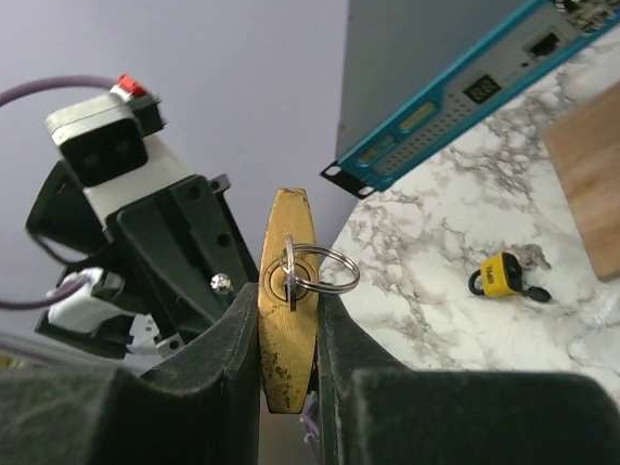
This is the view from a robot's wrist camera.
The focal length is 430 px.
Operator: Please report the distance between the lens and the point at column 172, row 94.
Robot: 28.9 inches
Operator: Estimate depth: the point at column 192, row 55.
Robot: 28.6 inches
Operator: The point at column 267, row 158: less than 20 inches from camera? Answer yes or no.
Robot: No
